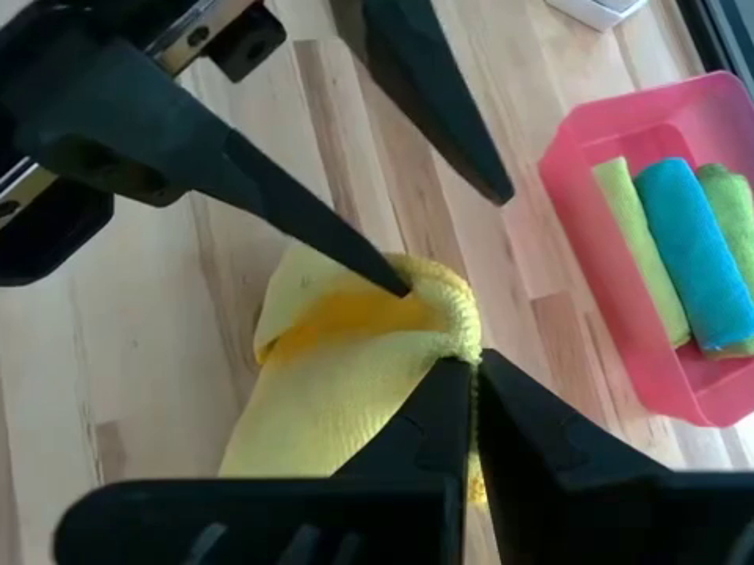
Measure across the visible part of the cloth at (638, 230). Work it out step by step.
Real size ≈ 15.8 cm
Edges: (607, 162), (688, 339)
Size in pixels = sqrt((688 - 607)^2 + (339 - 162)^2) = 195 px
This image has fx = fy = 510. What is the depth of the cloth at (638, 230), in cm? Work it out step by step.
Distance = focal length * real size / size in pixels = 510 * 15.8 / 195 = 41.3 cm
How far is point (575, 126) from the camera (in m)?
0.409
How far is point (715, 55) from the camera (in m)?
0.504
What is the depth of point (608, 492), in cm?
4.5
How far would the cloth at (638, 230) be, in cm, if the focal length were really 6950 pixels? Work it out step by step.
Distance = focal length * real size / size in pixels = 6950 * 15.8 / 195 = 563.1 cm
